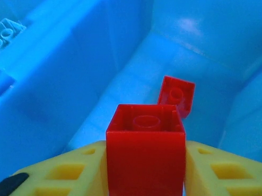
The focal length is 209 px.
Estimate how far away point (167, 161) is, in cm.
8.0
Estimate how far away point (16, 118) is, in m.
0.117
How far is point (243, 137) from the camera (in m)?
0.151
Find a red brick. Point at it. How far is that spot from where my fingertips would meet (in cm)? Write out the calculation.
Where the fingertips would meet: pixel (145, 151), depth ≈ 9.3 cm
Red brick: pixel (145, 154), depth ≈ 8.0 cm
Ahead = object depth - fingertip depth = 8.0 - 9.3 = -1.3 cm
Right of the fingertips ≈ -0.1 cm
Down from the fingertips ≈ -0.4 cm
Straight-line distance = √(ahead² + right² + down²) = √((-1.3)² + (-0.1)² + (-0.4)²) = 1.4 cm
